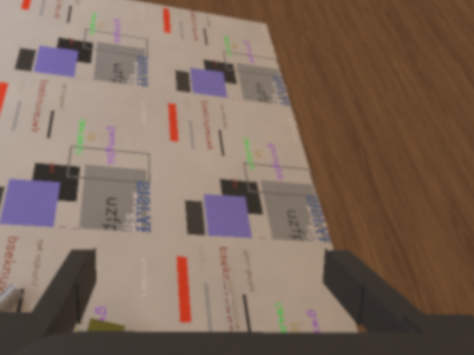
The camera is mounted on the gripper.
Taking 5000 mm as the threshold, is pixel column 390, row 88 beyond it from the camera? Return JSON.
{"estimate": false}

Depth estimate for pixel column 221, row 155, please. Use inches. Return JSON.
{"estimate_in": 18.2}

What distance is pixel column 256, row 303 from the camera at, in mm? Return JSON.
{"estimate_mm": 380}

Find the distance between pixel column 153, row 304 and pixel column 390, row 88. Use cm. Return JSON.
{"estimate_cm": 222.5}

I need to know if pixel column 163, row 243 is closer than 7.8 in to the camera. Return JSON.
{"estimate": false}

